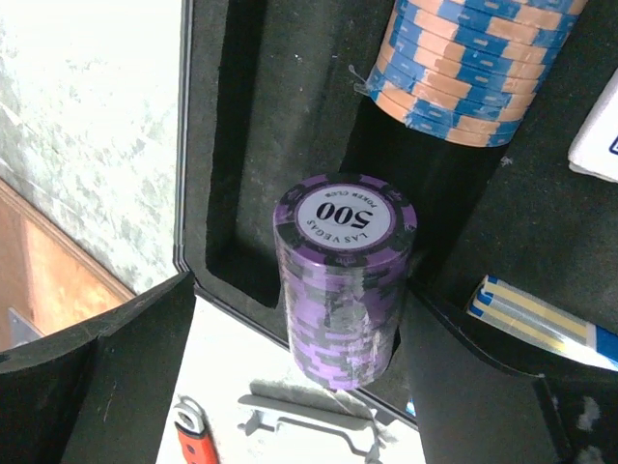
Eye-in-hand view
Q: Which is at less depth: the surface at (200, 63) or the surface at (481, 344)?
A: surface at (481, 344)
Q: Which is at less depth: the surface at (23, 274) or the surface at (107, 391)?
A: surface at (107, 391)
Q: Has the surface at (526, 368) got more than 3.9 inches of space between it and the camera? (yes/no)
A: No
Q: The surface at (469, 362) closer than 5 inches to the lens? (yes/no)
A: Yes
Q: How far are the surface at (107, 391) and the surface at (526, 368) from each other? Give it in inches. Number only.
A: 3.2
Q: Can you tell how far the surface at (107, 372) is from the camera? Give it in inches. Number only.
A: 3.4
